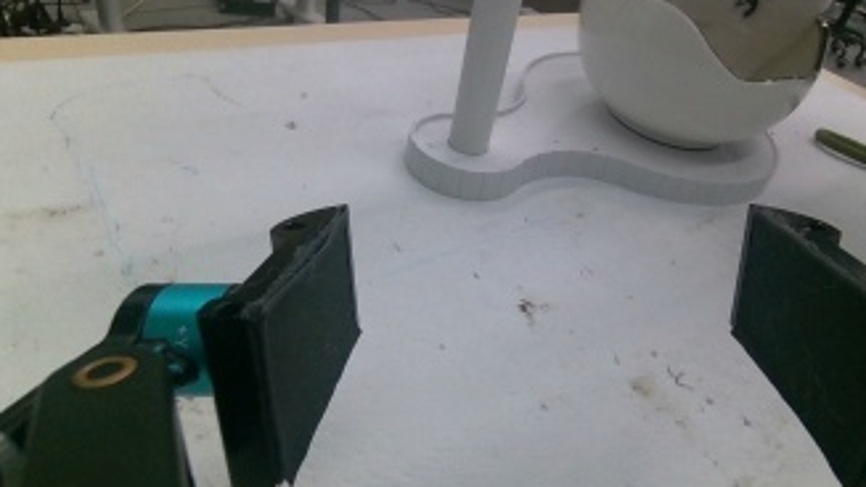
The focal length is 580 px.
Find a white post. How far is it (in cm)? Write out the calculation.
Position in the image: (485, 54)
Opposite edges: (469, 30), (512, 40)
Span in pixels = sqrt((512 - 469)**2 + (40 - 30)**2) = 44 px
Physical span ~ 1.9 cm
Depth = focal length * physical span / span in pixels = 580 * 1.9 / 44 = 25.0 cm
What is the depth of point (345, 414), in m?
0.172
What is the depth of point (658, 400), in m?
0.202
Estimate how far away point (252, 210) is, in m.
0.235
